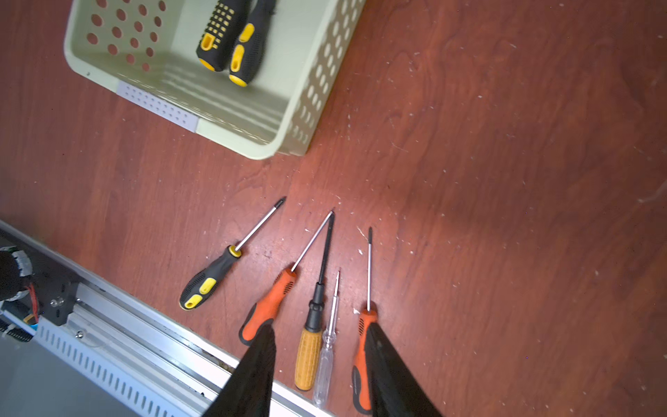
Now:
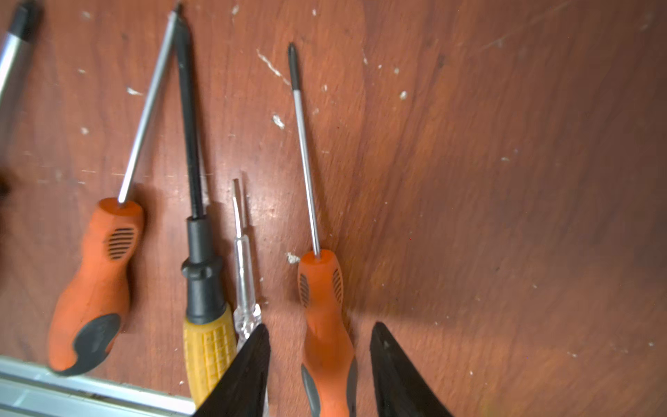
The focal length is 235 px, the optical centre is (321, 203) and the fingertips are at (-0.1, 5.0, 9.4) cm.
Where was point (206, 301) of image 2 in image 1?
[316, 321]
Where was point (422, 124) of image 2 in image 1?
[418, 264]
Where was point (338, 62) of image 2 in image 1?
[387, 236]
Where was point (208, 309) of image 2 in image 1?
[316, 325]
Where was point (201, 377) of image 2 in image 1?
[305, 360]
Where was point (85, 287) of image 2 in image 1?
[270, 303]
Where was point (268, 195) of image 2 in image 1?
[350, 280]
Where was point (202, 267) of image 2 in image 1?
[318, 305]
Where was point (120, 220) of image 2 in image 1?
[290, 278]
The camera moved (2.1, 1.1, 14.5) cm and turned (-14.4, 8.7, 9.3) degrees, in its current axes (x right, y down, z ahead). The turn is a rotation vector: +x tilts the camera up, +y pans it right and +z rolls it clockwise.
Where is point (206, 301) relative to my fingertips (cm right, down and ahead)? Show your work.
Same point in image 1: (316, 321)
Lens distortion: small
Without the rotation = (316, 321) rotated by (14.4, -8.7, -9.3) degrees = (295, 257)
Disparity in x = 295 - 206 = 89 px
Pixels from centre = 295 - 321 = -26 px
Depth = (focal length * move right - pixels from centre * move ahead) / disparity = (235 * 2.1 - (-26) * 14.5) / 89 = (493.5 - (-377)) / 89 = 870.5 / 89 = 9.8 cm
Right of the camera: about -4.8 cm
Down from the camera: about 3.8 cm
Offset = (right, down, depth) - fingertips = (-4.8, 3.8, 9.8) - (-0.1, 5.0, 9.4) = (-4.7, -1.2, 0.4) cm
If I closed now, would that point be between the fingertips? maybe
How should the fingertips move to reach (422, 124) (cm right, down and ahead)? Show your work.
Same point in image 1: (418, 264)
Lens distortion: small, but non-square pixels can throw off triangulation
Depth by eye: about 8.7 cm
Right of the camera: about 3.7 cm
Down from the camera: about -2.7 cm
Offset = (right, down, depth) - fingertips = (3.7, -2.7, 8.7) - (-0.1, 5.0, 9.4) = (3.8, -7.7, -0.7) cm
If I closed now, would that point be between the fingertips? no
